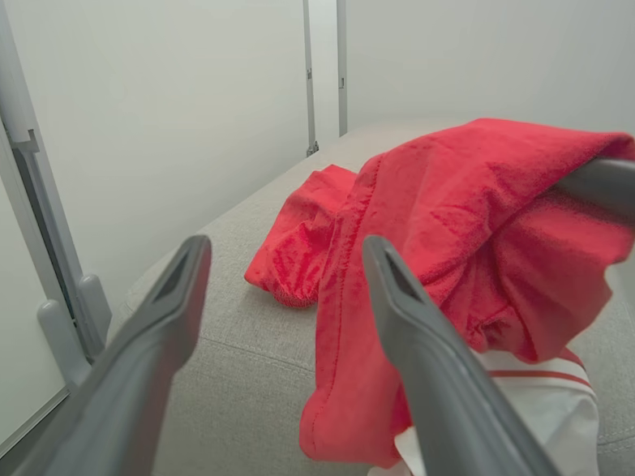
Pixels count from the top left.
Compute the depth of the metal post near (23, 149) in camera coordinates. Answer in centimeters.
54.7cm
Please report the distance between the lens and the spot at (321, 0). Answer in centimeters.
133.9cm
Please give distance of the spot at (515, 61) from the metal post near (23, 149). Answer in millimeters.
1202mm
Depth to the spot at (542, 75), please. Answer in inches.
43.1in
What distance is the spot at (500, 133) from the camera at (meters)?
0.170m
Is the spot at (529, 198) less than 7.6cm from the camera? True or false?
false
